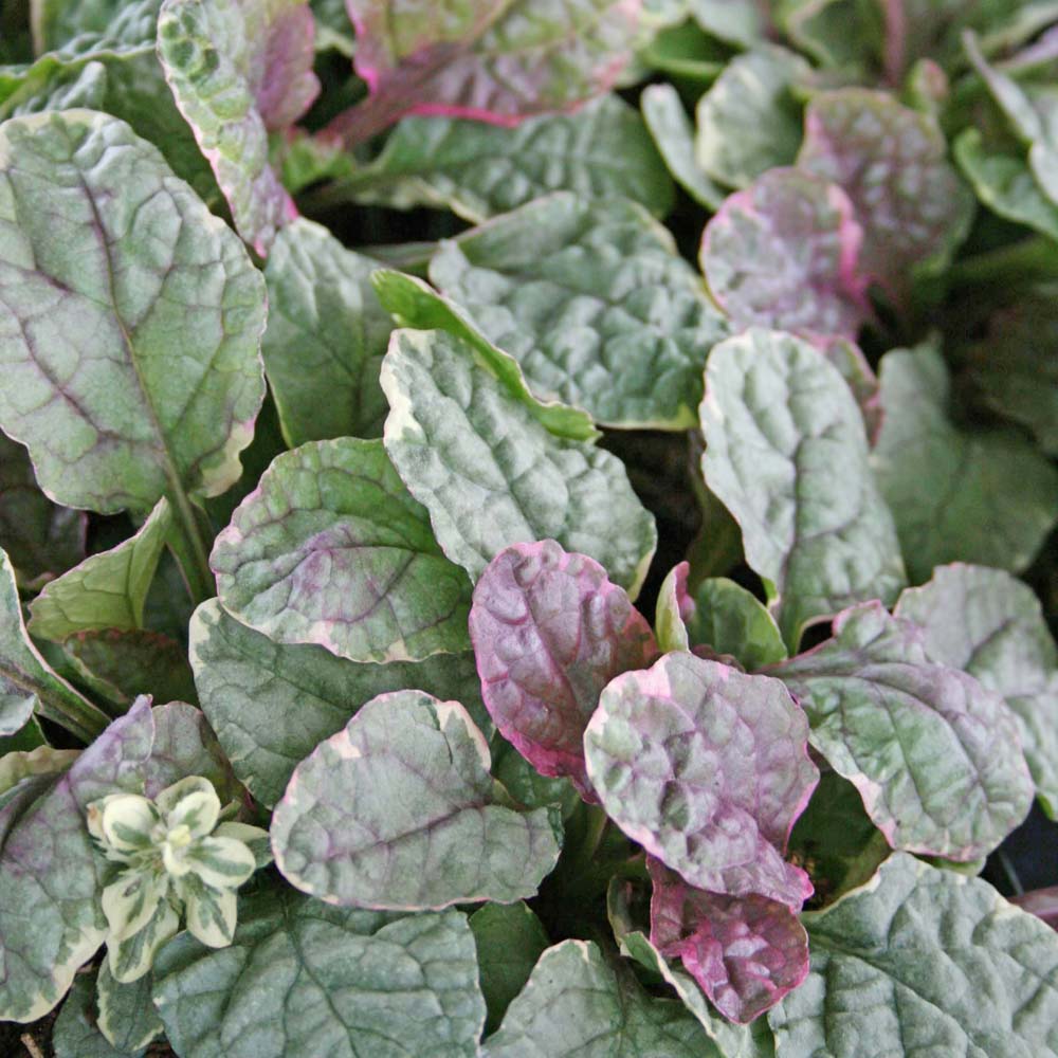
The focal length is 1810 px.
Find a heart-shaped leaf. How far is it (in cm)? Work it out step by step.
Position in the image: (408, 814)
Opposite edges: (284, 795), (559, 839)
Size in the image = √((559 − 284)² + (839 − 795)²) = 278 px
Real size ≈ 3.7 cm
Distance = focal length × real size ÷ size in the image = 1810 × 3.7 ÷ 278 = 24.1 cm
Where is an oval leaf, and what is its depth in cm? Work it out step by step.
Position in the image: (796, 476)
Opposite edges: (748, 333), (843, 606)
Size in the image = √((843 − 748)² + (606 − 333)²) = 289 px
Real size ≈ 4.6 cm
Distance = focal length × real size ÷ size in the image = 1810 × 4.6 ÷ 289 = 28.8 cm
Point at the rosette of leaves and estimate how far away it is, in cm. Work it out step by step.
Position in the image: (169, 871)
Opposite edges: (131, 981), (199, 776)
Size in the image = √((199 − 131)² + (981 − 776)²) = 216 px
Real size ≈ 2.8 cm
Distance = focal length × real size ÷ size in the image = 1810 × 2.8 ÷ 216 = 23.5 cm
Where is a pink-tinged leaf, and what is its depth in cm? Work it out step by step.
Position in the image: (912, 735)
Opposite edges: (827, 640), (1003, 837)
Size in the image = √((1003 − 827)² + (837 − 640)²) = 264 px
Real size ≈ 3.8 cm
Distance = focal length × real size ÷ size in the image = 1810 × 3.8 ÷ 264 = 26.1 cm
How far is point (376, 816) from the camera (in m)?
0.235
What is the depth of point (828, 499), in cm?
28.8
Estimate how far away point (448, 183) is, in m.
0.330
